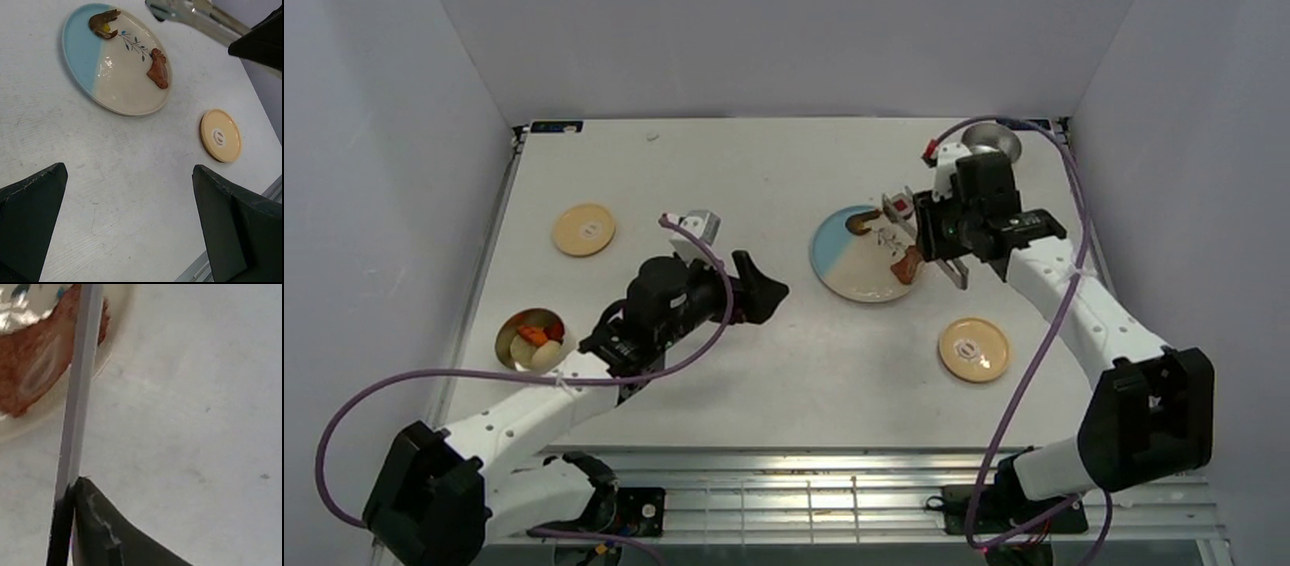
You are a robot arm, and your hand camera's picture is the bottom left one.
Q: Find the distance between the point at (254, 367) and the camera.
A: 30.9 cm
Q: The point at (222, 471) — depth?
A: 31.1 cm
Q: What distance is the point at (0, 544) from the camera at?
A: 29.0 cm
Q: How far is the point at (0, 544) located from the point at (185, 458)?
A: 11.7 cm
